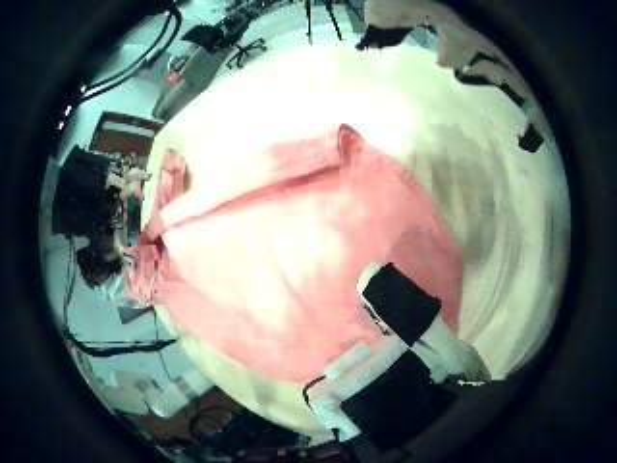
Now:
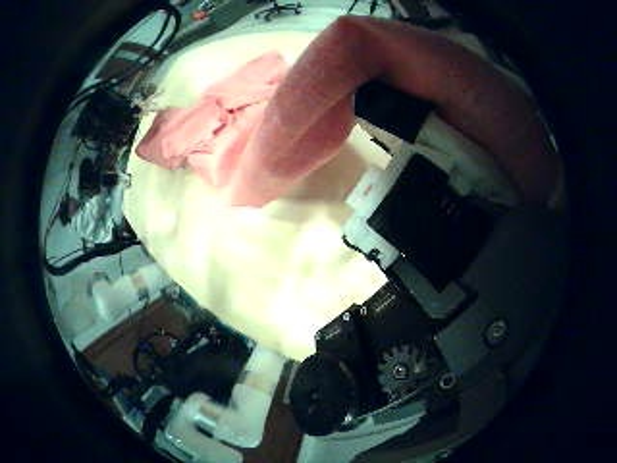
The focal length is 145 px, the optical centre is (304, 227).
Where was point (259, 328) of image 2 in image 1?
[314, 433]
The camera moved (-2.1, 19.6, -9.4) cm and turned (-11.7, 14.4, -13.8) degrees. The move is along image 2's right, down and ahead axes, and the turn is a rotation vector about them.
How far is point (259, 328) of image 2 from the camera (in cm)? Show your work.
Same point in image 1: (314, 433)
Lens distortion: too large to triangulate
Depth ≈ 29.8 cm
